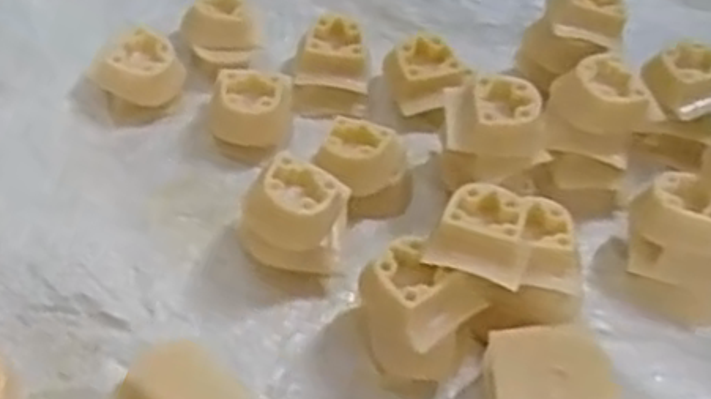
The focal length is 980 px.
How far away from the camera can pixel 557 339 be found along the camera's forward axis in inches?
15.84

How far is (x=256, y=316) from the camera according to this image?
43.2cm

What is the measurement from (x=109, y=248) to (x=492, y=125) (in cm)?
18.0

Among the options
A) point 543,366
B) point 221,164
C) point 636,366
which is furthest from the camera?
point 221,164

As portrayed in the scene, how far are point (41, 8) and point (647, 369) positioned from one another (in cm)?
35.6

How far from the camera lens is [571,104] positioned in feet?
1.555

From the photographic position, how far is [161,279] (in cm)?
43.3

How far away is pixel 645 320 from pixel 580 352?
0.220 feet

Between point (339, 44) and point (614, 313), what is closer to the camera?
point (614, 313)

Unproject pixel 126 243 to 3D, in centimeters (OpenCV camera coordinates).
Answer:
(-10.4, 2.1, 44.2)

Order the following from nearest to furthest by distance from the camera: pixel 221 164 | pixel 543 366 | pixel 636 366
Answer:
pixel 543 366, pixel 636 366, pixel 221 164

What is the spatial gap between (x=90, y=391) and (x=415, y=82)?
0.735 feet

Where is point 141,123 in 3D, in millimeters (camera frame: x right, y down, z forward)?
(-110, -38, 492)

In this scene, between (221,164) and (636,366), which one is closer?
(636,366)

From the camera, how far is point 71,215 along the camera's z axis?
445mm

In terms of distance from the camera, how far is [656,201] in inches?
17.91

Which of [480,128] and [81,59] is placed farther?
[81,59]

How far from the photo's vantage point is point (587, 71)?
0.473 metres

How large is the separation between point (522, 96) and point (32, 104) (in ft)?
0.793

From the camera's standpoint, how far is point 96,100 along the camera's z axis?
0.495 metres

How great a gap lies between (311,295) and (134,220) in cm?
9.0

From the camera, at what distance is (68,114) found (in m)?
0.485

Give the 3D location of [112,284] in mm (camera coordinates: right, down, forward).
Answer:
(-107, 38, 425)
